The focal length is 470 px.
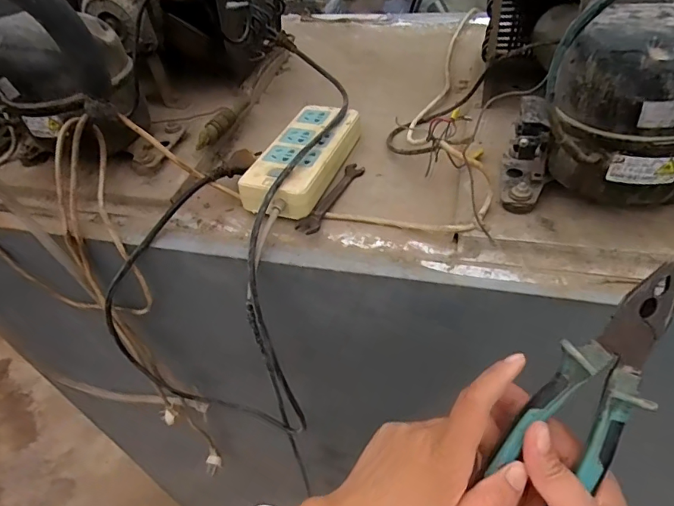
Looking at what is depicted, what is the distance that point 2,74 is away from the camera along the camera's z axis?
48.7cm

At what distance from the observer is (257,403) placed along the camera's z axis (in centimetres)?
66.2

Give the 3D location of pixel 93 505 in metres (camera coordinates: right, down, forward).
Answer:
(-0.914, 0.946, 1.748)

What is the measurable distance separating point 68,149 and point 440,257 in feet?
1.276

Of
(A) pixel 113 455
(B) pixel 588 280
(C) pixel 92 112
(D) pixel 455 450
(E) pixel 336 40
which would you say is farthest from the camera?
(A) pixel 113 455

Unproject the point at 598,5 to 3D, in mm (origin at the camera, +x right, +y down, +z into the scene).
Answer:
(160, -151, 286)

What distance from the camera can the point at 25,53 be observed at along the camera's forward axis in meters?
0.462

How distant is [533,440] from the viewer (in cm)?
28.1

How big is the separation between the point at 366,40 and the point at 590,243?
0.557 metres

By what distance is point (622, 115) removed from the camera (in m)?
0.344

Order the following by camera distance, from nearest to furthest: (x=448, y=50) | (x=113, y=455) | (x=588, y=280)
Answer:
(x=588, y=280) < (x=448, y=50) < (x=113, y=455)

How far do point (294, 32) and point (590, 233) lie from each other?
26.74 inches

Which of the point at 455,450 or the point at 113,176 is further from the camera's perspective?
the point at 113,176

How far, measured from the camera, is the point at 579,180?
39.6 cm

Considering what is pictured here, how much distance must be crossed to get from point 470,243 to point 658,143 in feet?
0.531

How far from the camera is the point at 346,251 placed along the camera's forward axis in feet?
1.481

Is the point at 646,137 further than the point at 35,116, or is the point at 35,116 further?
the point at 35,116

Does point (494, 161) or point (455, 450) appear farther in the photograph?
point (494, 161)

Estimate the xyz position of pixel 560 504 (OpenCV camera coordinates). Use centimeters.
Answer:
(12.8, 14.3, 26.7)

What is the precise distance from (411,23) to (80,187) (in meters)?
0.611

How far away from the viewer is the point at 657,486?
697 millimetres

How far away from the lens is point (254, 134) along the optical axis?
2.145ft

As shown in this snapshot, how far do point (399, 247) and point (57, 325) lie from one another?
24.33 inches
